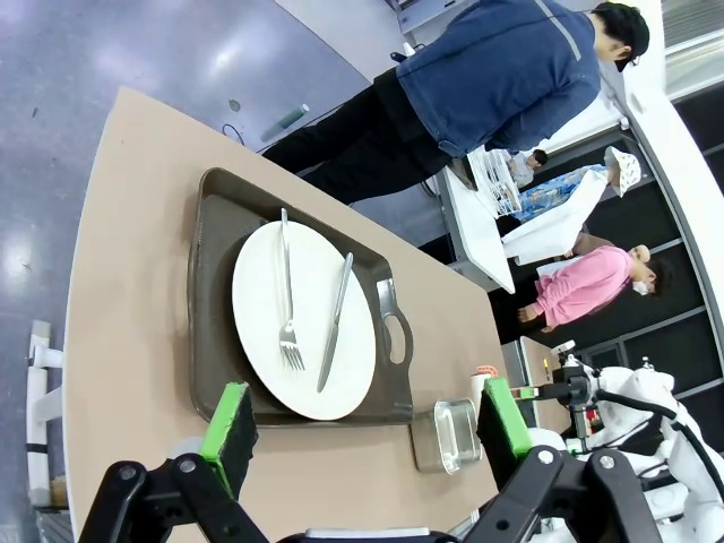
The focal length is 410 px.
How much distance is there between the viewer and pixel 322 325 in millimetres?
527

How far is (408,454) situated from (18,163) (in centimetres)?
146.8

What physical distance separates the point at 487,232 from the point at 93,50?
6.257ft

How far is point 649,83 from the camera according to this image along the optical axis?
3360 millimetres

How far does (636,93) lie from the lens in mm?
3570

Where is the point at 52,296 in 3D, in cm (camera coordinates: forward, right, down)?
(103.6, -97.0, 6.1)

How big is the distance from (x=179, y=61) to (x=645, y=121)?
4.672 meters

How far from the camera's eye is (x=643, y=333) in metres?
3.505

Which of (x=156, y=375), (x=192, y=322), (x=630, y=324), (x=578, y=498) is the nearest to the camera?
(x=578, y=498)

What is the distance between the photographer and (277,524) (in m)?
0.369

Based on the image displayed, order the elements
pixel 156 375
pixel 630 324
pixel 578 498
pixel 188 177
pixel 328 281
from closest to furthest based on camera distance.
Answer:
1. pixel 578 498
2. pixel 156 375
3. pixel 188 177
4. pixel 328 281
5. pixel 630 324

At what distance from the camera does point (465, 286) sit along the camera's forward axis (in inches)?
43.37

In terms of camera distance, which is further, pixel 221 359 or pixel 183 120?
pixel 183 120

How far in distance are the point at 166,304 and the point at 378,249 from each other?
0.450m

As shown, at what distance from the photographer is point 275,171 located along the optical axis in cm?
57.1

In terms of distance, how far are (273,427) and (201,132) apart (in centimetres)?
36.1

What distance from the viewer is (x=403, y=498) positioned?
0.556 metres

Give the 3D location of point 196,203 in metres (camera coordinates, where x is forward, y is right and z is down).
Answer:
(0.434, -0.186, -0.084)

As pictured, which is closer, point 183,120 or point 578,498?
point 578,498

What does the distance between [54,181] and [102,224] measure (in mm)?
1179

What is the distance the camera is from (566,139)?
4.327 meters

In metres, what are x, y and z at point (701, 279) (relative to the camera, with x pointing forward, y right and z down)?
(3.135, 3.439, 0.025)
